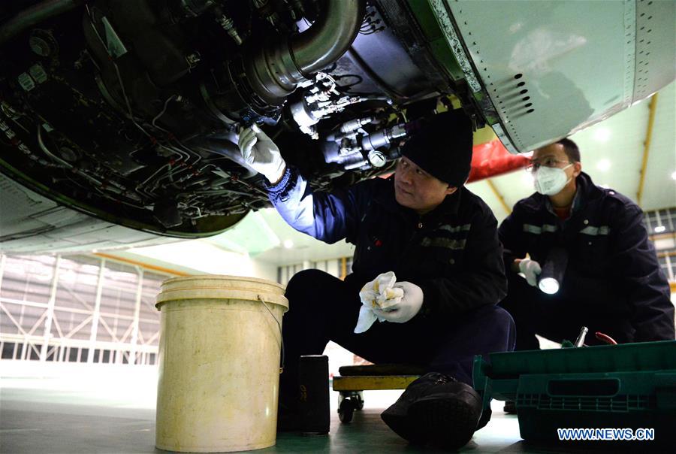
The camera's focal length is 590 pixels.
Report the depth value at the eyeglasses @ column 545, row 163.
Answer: approx. 197.9 cm
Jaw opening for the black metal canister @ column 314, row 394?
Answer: approx. 5.9 cm
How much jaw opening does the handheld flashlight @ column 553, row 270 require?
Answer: approx. 7.3 cm
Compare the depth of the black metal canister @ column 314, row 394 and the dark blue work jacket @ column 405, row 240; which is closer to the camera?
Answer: the black metal canister
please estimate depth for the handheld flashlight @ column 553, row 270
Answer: approx. 189.8 cm
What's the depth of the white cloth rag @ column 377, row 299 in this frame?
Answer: approx. 129.8 cm
